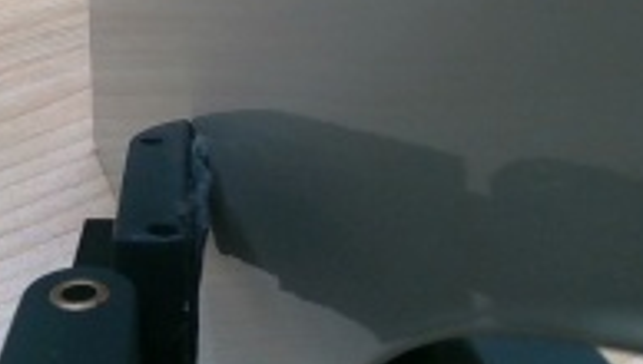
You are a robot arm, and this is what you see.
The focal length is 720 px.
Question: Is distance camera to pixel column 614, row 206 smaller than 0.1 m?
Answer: yes

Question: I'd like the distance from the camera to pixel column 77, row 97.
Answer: ~195 mm

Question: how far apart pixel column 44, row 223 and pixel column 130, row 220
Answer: ~95 mm

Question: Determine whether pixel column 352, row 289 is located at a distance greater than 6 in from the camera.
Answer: no

